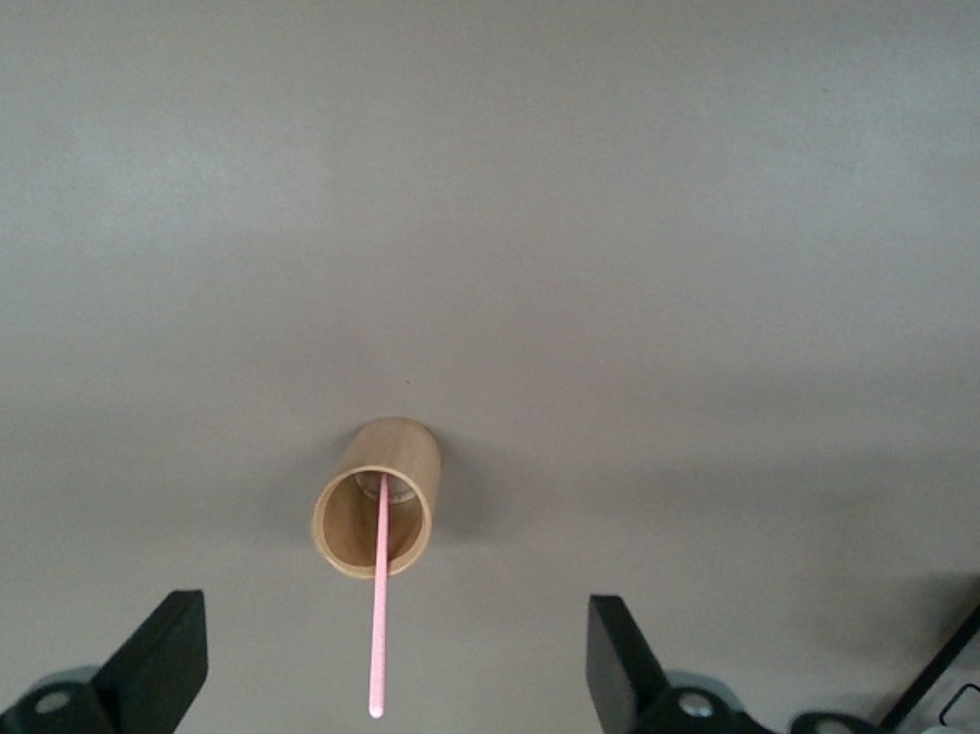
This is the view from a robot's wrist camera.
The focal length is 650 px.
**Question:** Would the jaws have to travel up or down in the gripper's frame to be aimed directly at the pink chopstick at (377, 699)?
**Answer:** Down.

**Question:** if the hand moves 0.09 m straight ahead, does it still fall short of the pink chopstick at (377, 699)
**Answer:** Yes.

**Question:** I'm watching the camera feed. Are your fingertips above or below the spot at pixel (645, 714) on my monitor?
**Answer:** Above.

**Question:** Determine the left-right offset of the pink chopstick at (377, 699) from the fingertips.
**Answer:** 0.028 m to the left.

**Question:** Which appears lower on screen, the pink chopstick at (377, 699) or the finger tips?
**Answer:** The pink chopstick at (377, 699).

